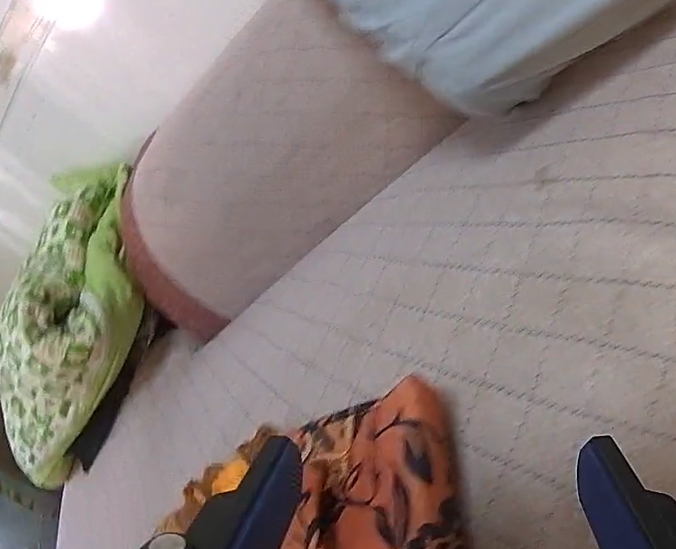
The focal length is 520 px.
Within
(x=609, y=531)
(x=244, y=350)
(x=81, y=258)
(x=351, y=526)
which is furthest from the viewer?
(x=81, y=258)

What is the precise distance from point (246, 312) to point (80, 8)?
1.902 feet

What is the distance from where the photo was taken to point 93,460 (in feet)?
2.488

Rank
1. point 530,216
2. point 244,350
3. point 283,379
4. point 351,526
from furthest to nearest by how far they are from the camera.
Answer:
1. point 244,350
2. point 283,379
3. point 530,216
4. point 351,526

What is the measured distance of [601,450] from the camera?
0.299 ft

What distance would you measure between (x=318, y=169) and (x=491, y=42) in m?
0.260

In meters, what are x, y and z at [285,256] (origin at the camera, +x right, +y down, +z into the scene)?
(-0.058, -0.020, 0.579)

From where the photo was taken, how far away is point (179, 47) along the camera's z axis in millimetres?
734

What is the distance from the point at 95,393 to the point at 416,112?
55.4 cm

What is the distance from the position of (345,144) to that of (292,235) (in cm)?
11.9

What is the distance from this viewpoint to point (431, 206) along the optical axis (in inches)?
15.68

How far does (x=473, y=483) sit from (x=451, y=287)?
0.132 m

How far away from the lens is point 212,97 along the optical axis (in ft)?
1.807

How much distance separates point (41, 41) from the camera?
721mm

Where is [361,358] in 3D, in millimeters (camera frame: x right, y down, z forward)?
(16, 57, 356)

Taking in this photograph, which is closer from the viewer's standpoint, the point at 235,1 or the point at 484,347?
the point at 484,347

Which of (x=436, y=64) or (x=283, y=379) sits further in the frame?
(x=283, y=379)

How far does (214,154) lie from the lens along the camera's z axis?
1.799ft

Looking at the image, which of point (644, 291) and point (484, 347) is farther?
point (484, 347)

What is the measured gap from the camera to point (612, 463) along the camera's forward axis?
0.285 feet

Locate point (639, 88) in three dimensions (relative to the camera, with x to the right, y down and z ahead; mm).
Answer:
(183, -121, 274)

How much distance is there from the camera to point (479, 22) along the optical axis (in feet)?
0.935

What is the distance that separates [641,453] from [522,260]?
138mm
